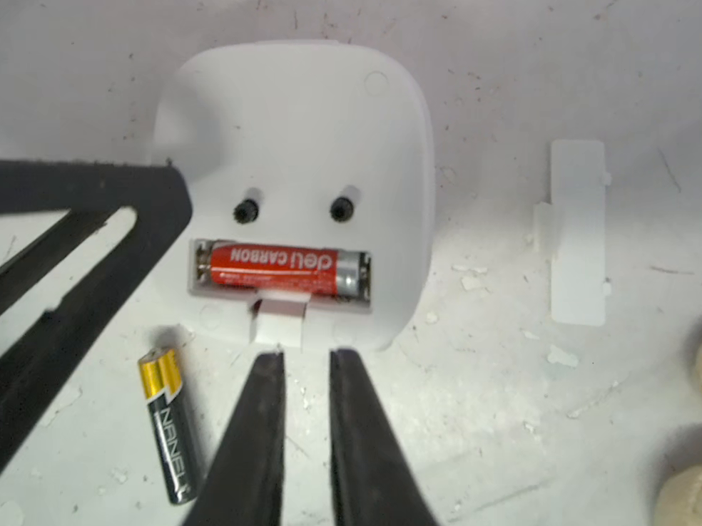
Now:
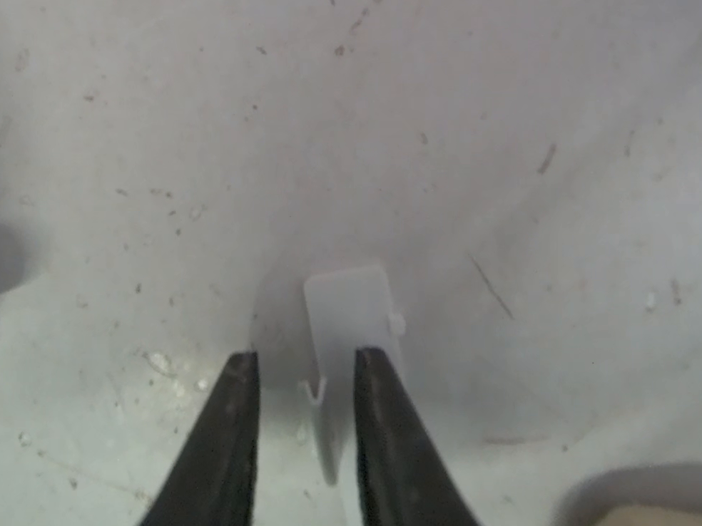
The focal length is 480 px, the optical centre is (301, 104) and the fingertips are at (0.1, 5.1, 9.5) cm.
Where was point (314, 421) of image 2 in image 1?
[540, 231]
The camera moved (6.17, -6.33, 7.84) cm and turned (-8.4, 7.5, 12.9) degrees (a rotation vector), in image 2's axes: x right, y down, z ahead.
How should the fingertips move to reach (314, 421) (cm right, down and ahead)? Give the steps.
Match in image 1: (540, 231)
Lens distortion: small
Without the rotation = (540, 231) rotated by (8.4, -7.5, -12.9) degrees = (475, 108)
Disparity in y = 108 − 421 = -313 px
Pixels from centre = 108 − 104 = 4 px
Depth = (focal length × move down − pixels from centre × move ahead) / disparity = (480 × (-6.33) − 4 × 7.84) / (-313) = (-3038.4 − 31.36) / (-313) = -3069.76 / (-313) = 9.8 cm
Right of the camera ≈ 0.3 cm
Down from the camera ≈ 6.1 cm
From the fingertips = (right, down, depth) − fingertips = (0.3, 6.1, 9.8) − (0.1, 5.1, 9.5) = (0.2, 1.0, 0.3) cm
If I closed now, would that point be between the fingertips? maybe
